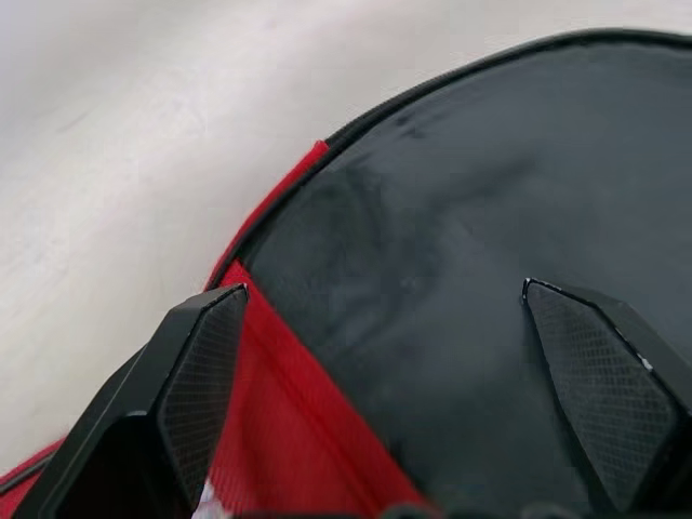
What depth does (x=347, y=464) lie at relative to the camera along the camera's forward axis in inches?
3.45

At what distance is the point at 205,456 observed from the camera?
0.074 meters

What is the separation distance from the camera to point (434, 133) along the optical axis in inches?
5.28

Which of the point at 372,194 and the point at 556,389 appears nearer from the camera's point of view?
the point at 556,389

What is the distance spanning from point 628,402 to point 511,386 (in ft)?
0.099

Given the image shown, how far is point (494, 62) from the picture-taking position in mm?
158

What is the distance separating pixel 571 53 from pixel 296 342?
0.478ft

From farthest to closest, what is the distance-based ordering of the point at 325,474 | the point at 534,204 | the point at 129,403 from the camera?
the point at 534,204 → the point at 325,474 → the point at 129,403

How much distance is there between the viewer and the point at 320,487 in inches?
3.39

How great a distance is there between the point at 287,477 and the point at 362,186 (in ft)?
0.263

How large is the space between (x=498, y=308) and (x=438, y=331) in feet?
0.053

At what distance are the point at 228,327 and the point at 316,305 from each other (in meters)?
0.029

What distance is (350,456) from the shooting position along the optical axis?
89 millimetres

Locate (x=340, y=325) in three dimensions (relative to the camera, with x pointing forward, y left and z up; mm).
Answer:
(108, 0, -16)

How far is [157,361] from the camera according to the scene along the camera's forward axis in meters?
0.066

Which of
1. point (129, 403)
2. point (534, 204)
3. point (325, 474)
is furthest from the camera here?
point (534, 204)

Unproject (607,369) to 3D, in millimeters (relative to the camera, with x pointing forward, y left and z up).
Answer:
(73, -46, -19)

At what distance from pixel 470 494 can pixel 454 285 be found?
48mm

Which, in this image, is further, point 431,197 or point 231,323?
point 431,197

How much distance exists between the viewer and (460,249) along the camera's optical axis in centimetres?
11.6

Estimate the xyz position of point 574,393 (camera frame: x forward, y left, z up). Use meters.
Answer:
(0.082, -0.045, -0.025)

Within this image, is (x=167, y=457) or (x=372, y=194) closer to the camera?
(x=167, y=457)

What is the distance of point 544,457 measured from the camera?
0.087m
